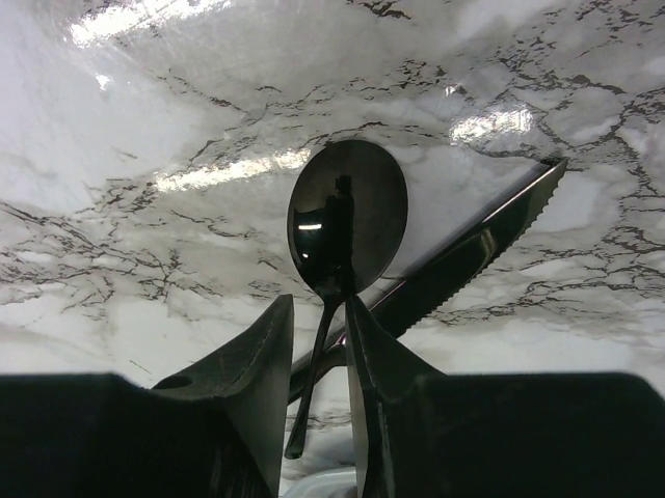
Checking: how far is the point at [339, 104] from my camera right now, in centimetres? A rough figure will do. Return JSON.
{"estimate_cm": 12}
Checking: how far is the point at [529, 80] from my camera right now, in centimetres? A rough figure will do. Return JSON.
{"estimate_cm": 11}
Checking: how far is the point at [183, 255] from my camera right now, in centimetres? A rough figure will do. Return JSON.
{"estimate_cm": 17}
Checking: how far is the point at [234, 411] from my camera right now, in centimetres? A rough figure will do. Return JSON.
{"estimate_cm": 7}
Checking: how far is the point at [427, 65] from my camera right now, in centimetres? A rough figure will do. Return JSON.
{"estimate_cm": 11}
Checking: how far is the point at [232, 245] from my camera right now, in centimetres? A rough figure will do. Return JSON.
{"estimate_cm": 16}
